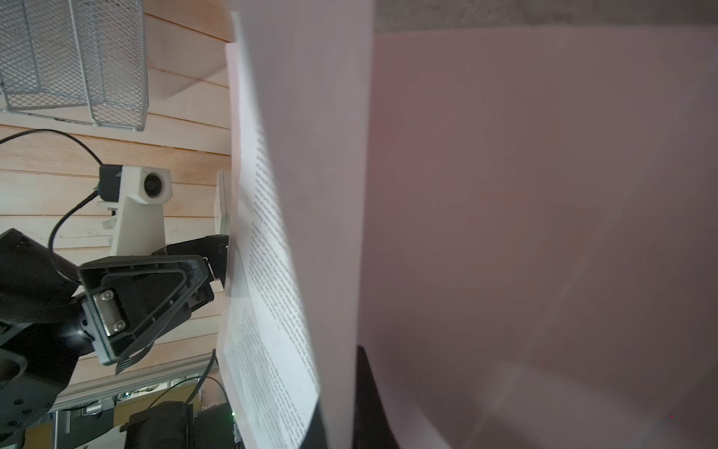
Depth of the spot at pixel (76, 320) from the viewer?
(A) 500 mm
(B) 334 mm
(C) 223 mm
C

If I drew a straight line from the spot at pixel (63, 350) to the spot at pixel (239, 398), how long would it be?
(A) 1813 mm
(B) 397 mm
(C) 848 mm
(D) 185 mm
D

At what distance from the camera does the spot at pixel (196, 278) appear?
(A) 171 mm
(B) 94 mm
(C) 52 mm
A

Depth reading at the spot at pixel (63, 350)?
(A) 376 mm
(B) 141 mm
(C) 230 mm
C

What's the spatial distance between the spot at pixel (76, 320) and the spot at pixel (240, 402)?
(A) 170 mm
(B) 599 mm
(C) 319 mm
A

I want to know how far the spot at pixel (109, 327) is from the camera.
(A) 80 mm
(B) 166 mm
B

